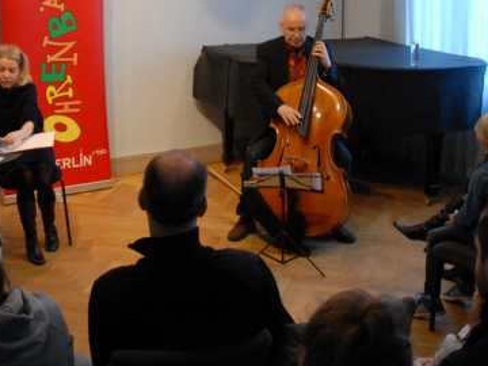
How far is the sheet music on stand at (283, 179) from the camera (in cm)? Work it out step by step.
Edge pixels: (245, 182), (323, 188)
Real size ≈ 38.2 cm
Apparent size = √((323 − 245)² + (188 − 182)²) = 78 px
Focal length ≈ 800 px
Depth = focal length × real size ÷ apparent size = 800 × 38.2 ÷ 78 = 391.8 cm
